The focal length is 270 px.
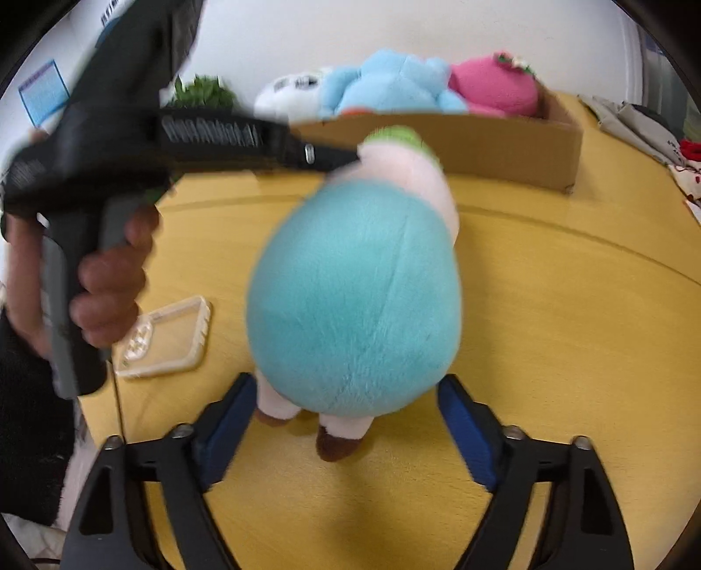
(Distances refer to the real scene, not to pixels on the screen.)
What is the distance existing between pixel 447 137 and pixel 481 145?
0.03m

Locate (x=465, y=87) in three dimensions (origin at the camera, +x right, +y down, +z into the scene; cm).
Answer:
(16.3, -29.6, 25.4)

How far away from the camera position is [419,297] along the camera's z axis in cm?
8.3

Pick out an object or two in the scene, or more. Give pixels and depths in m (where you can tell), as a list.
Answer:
- green plant [201,92]: 0.776 m
- clear plastic lid [166,338]

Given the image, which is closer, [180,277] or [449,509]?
[449,509]

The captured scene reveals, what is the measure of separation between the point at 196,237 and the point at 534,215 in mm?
421

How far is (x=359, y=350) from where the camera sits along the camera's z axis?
8.1cm

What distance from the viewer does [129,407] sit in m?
0.20

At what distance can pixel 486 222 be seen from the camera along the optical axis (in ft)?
0.68

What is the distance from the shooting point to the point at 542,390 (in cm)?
12.4

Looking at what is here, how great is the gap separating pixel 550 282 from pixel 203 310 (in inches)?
11.84

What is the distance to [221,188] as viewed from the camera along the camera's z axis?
41.6 cm

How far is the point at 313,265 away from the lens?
81 millimetres

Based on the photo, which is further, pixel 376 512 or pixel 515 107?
pixel 515 107

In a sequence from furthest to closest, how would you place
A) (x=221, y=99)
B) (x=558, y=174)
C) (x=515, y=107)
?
1. (x=221, y=99)
2. (x=515, y=107)
3. (x=558, y=174)

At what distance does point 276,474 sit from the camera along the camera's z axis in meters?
0.14

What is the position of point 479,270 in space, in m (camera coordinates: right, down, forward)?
(0.099, -0.024, 0.184)

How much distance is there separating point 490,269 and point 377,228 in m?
0.14
